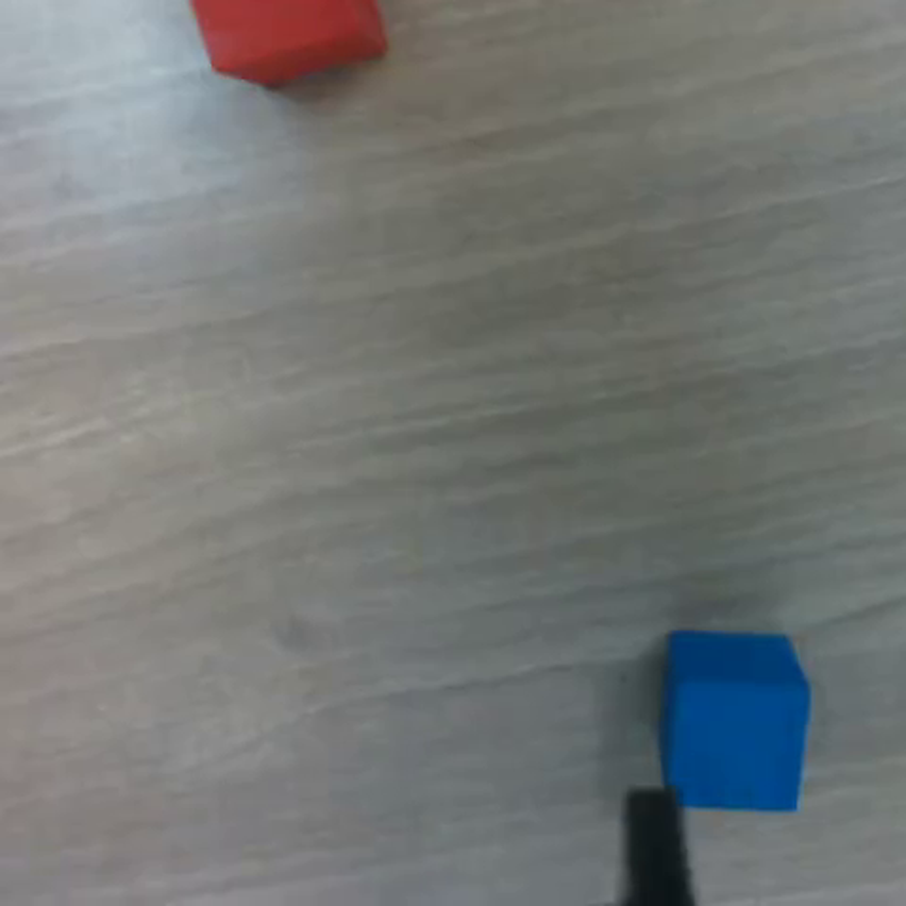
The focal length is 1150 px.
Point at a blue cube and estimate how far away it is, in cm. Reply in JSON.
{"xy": [737, 693], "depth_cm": 21.0}
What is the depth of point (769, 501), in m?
0.232
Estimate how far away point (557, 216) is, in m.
0.219
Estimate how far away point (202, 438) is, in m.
0.228
